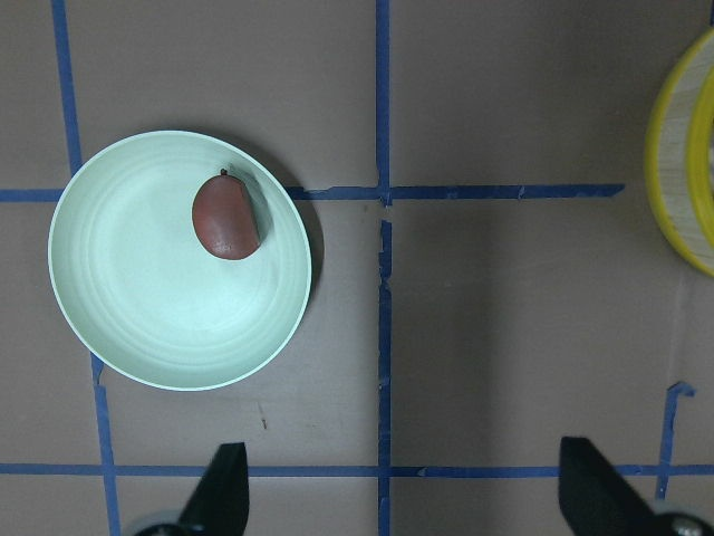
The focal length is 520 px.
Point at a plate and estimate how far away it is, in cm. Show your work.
Pixel: (169, 313)
Endpoints: (48, 260), (310, 260)
Size in pixels = 310 − 48 = 262 px
Actual size ≈ 19.8 cm
Distance = focal length × actual size / size in pixels = 520 × 19.8 / 262 = 39.3 cm
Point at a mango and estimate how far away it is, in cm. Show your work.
Pixel: (227, 216)
Endpoints: (214, 176), (233, 259)
Size in pixels = √((233 − 214)² + (259 − 176)²) = 85 px
Actual size ≈ 6.0 cm
Distance = focal length × actual size / size in pixels = 520 × 6.0 / 85 = 36.7 cm
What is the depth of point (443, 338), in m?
0.43
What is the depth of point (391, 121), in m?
0.39
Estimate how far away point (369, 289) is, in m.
0.42
